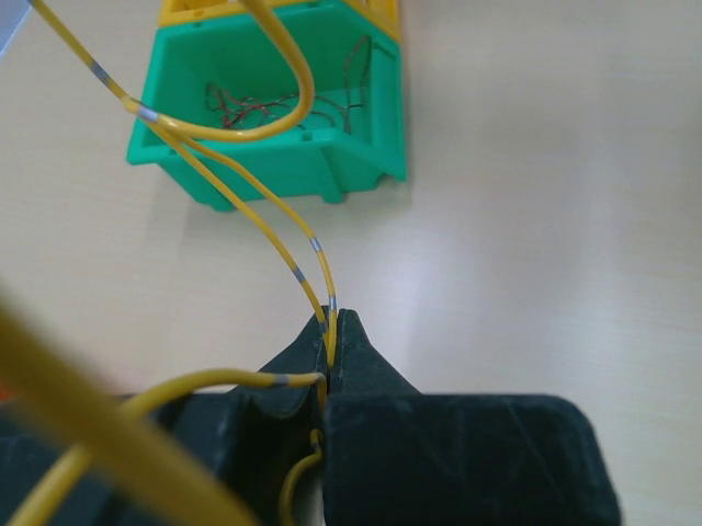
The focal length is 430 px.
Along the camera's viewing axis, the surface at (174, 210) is 35.7 centimeters out.
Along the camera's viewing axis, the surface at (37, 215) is 38.4 centimeters out.
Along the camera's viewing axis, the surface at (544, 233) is 29.2 centimeters out.
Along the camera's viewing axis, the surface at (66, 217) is 37.7 centimeters out.
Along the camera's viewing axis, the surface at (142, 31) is 44.8 centimeters out.
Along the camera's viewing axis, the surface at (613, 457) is 23.9 centimeters out.
